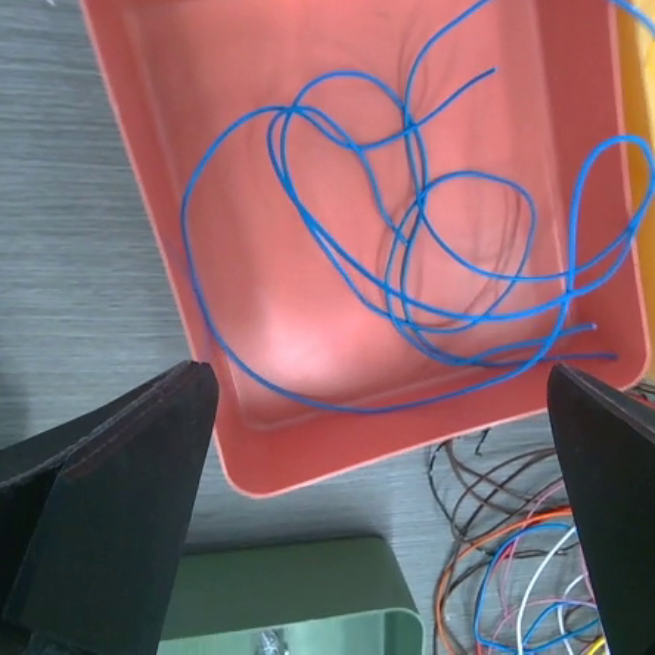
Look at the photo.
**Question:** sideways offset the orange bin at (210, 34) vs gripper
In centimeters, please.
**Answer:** 7.2cm left

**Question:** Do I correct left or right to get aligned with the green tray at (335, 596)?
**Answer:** Left

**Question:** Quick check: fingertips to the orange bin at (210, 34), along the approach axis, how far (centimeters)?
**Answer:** 15.9cm

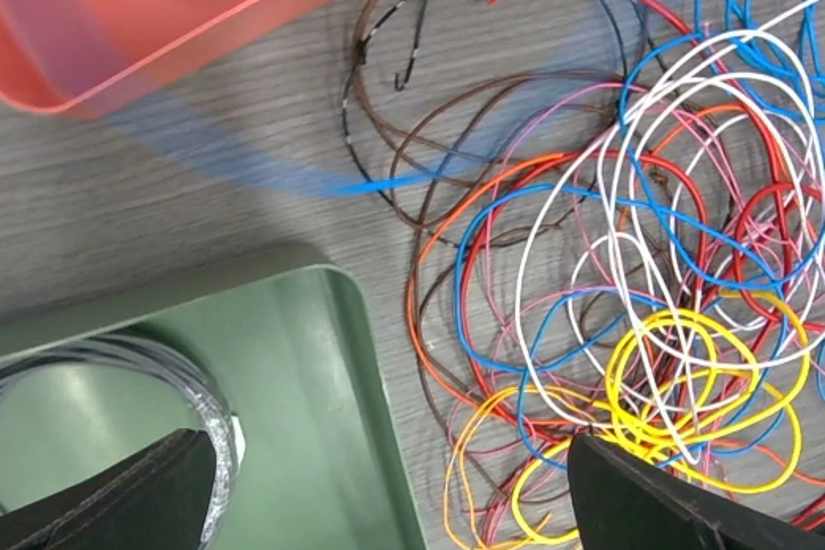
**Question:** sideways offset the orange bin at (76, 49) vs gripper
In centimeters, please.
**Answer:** 10.5cm left

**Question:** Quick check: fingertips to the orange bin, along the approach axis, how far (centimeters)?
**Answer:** 13.3cm

